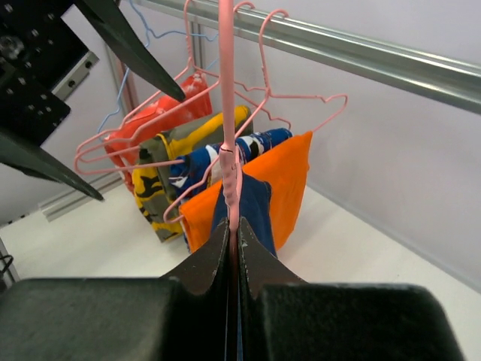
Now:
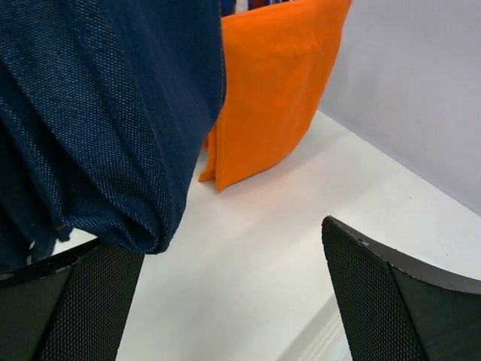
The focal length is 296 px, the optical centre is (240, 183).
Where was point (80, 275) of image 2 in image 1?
on the gripper
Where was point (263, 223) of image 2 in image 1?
hidden
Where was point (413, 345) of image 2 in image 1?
on the gripper
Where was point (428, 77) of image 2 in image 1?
[398, 165]
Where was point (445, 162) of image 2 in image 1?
[428, 235]
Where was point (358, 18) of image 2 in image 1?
[330, 114]
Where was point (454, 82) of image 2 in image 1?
[421, 171]
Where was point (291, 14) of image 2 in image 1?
[257, 173]
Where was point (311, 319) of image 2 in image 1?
out of view
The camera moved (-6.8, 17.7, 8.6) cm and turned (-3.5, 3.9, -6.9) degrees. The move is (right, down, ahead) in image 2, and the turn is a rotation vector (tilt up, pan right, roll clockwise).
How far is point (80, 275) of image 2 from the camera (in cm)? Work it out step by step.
Same point in image 1: it moves with the camera, so can't triangulate
Depth: about 8.8 cm
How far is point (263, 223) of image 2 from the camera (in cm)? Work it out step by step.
Same point in image 1: hidden, so can't triangulate
Depth: about 50.2 cm
